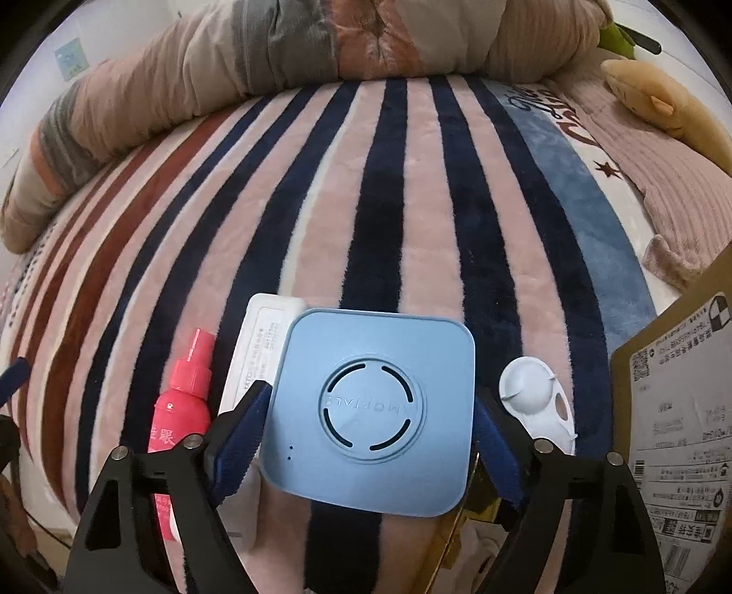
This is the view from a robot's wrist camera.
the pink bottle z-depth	4.4 in
